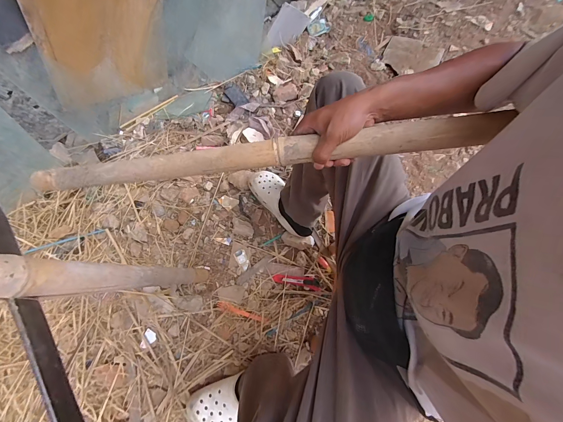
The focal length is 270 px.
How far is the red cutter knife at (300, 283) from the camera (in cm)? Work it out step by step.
Edges: (272, 277), (320, 285)
Real size parallel to the image plane ≈ 14.7 cm
Size in pixels = √((320 − 272)² + (285 − 277)²) = 49 px
Depth = focal length × real size ÷ size in pixels = 270 × 14.7 ÷ 49 = 81.0 cm
